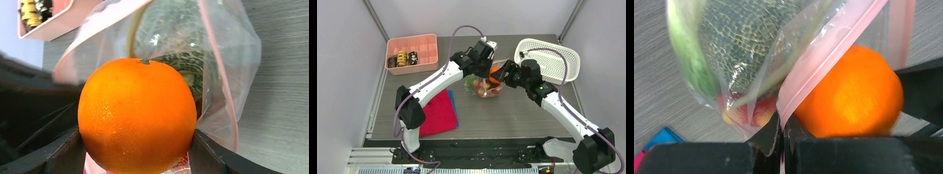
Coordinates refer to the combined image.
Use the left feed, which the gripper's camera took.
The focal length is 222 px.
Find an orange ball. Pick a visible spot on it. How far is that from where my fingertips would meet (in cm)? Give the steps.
Where the fingertips would meet: at (138, 132), depth ≈ 14.9 cm
Orange ball: at (137, 114), depth ≈ 11.3 cm
Ahead = object depth − fingertip depth = 11.3 − 14.9 = -3.6 cm
Right of the fingertips ≈ 0.0 cm
Down from the fingertips ≈ -1.3 cm
Straight-line distance = √(ahead² + right² + down²) = √((-3.6)² + 0.0² + (-1.3)²) = 3.8 cm
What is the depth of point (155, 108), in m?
0.115
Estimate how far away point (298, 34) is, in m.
0.251
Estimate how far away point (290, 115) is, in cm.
25.6
